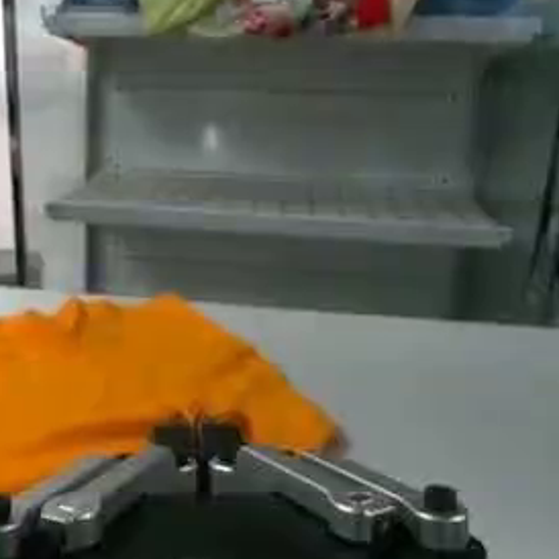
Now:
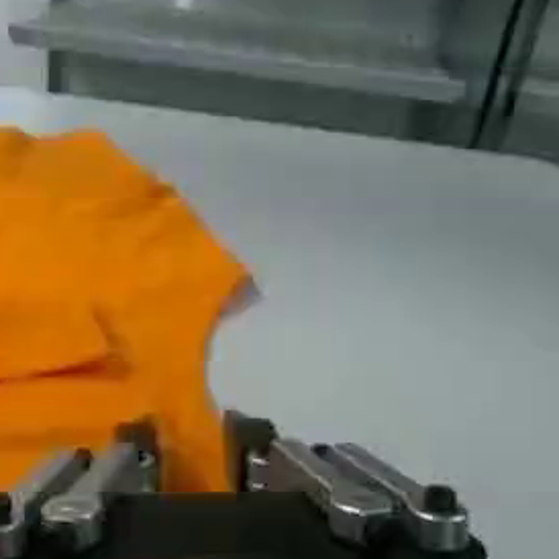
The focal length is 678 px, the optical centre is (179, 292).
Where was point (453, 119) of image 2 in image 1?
[504, 264]
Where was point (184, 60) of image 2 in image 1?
[220, 224]
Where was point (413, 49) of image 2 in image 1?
[448, 192]
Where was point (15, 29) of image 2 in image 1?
[53, 206]
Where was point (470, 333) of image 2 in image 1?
out of view
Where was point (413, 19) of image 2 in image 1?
[445, 164]
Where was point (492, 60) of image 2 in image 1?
[538, 204]
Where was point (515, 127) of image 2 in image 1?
out of view
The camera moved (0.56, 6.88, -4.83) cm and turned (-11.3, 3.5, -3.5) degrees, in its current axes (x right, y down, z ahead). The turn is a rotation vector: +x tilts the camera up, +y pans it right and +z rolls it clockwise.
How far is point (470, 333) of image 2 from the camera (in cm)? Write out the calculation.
Same point in image 1: out of view, so can't triangulate
Depth ≈ 36.9 cm
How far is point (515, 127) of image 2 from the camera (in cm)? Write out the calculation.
Same point in image 1: out of view, so can't triangulate
Depth ≈ 127.5 cm
